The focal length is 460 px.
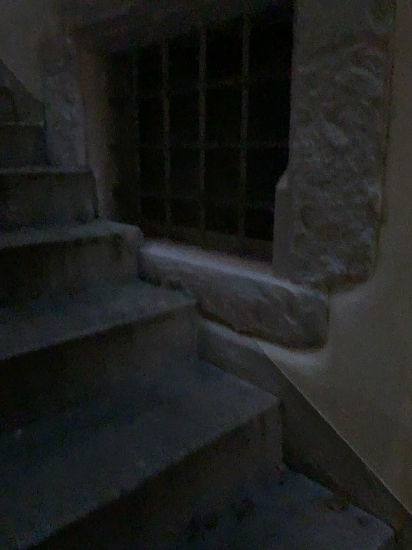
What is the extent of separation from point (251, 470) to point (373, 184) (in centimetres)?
72

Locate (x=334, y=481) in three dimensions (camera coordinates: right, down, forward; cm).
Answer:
(30, 50, 108)

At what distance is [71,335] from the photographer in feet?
3.62

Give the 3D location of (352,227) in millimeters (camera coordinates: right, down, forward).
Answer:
(304, -85, 957)

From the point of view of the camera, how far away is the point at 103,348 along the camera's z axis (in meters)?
1.17

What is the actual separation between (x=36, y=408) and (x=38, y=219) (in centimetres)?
78

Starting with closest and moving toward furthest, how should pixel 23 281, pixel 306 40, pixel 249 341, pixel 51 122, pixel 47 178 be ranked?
pixel 306 40, pixel 249 341, pixel 23 281, pixel 47 178, pixel 51 122

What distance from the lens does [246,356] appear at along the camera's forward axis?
4.06ft

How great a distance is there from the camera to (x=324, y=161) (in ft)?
3.23

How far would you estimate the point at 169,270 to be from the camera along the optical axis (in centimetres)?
144

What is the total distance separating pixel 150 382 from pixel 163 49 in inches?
42.7

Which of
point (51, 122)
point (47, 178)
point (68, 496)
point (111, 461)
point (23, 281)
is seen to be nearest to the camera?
point (68, 496)

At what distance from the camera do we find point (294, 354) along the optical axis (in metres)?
1.13

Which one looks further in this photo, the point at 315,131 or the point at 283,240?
the point at 283,240

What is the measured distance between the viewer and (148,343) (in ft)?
4.15

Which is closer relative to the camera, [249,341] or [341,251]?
[341,251]

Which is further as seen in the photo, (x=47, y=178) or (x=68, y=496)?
(x=47, y=178)

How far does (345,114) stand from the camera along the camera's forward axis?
929mm

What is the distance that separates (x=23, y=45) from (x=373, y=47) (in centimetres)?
156

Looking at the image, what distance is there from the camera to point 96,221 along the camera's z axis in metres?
1.54

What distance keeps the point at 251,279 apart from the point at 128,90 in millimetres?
969

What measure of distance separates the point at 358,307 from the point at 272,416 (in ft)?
1.28

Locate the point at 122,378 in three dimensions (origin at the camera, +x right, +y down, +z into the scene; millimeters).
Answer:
(-218, 288, 1220)
